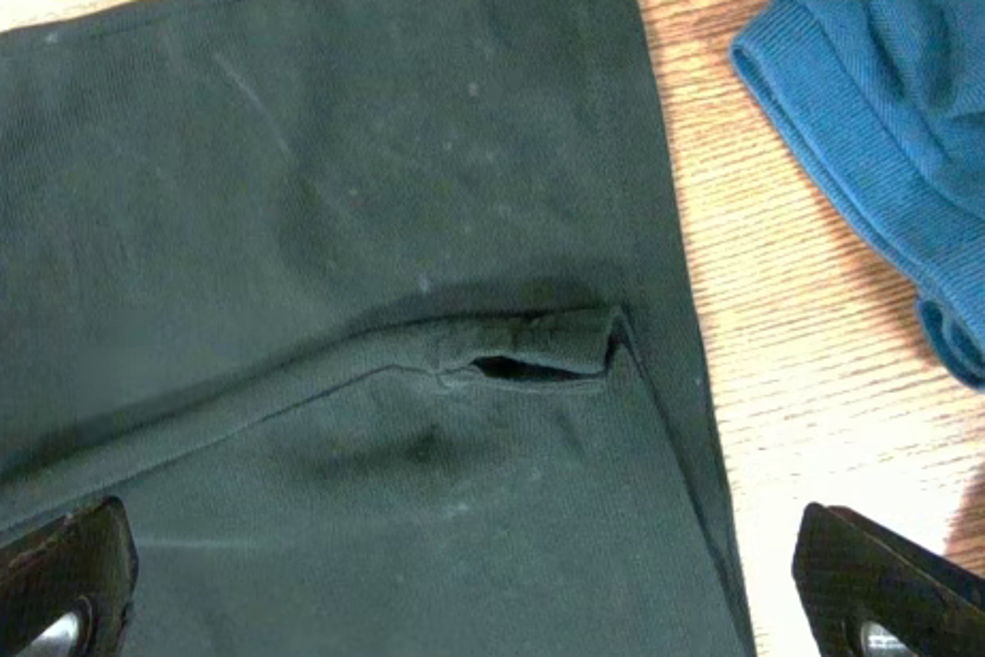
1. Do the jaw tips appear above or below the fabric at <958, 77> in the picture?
The jaw tips appear below the fabric at <958, 77> in the picture.
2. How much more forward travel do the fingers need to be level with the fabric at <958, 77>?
Something like 11.2 cm.
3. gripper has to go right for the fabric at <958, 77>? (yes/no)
Yes.
